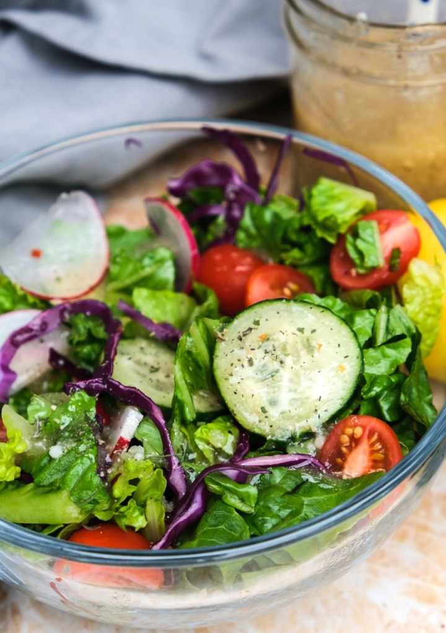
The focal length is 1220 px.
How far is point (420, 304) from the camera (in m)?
0.403
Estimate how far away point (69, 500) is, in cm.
34.3
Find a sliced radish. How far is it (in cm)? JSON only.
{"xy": [175, 239], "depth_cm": 44.9}
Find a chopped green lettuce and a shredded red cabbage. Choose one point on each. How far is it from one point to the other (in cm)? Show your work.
Chopped green lettuce: at (66, 449), depth ~ 35.6 cm
Shredded red cabbage: at (234, 472), depth ~ 35.1 cm
Offset in the image plane ~ 4.9 cm
Depth offset = 35.6 - 35.1 = 0.5 cm
Straight-line distance = sqrt(offset in the image plane**2 + depth offset**2) = sqrt(4.9**2 + 0.5**2) = 4.9 cm
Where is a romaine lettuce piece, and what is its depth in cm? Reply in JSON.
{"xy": [423, 299], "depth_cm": 40.3}
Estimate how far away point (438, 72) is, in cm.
46.1
